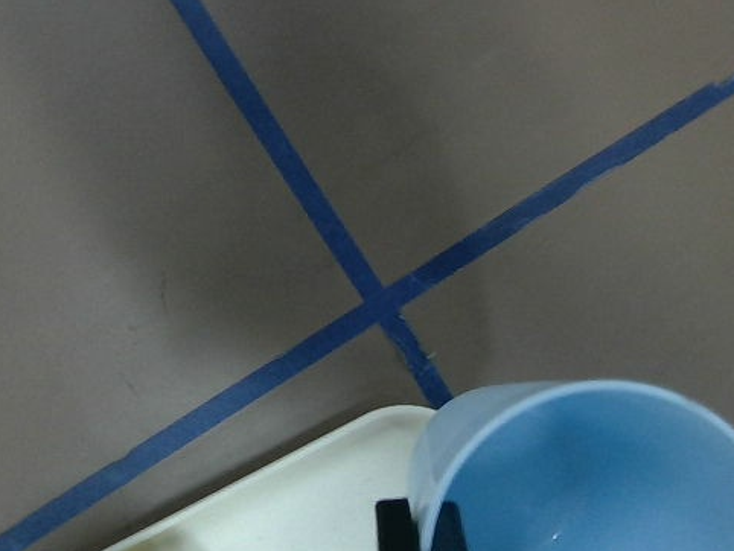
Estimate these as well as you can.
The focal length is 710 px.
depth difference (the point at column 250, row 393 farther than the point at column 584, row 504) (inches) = 2.0
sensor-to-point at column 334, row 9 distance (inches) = 11.2
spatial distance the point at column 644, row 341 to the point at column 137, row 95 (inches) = 9.2
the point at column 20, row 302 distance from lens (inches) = 10.6
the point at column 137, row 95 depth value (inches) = 10.8
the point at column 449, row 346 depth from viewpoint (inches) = 11.6
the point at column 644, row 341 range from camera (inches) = 12.1
